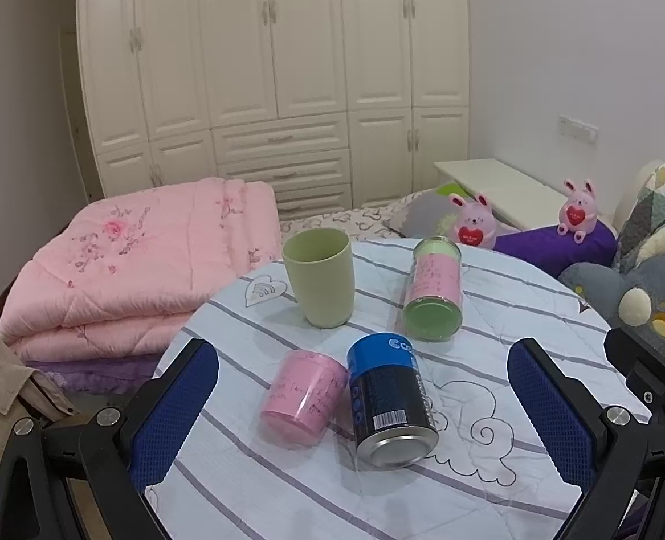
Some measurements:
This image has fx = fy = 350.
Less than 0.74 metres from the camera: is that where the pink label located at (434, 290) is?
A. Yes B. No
A
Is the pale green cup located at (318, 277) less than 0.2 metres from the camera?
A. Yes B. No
B
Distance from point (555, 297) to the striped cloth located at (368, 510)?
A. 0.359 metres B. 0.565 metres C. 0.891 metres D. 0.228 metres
A
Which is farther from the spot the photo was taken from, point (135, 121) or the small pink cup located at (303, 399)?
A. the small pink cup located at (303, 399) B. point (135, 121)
B
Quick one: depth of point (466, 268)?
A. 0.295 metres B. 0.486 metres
B
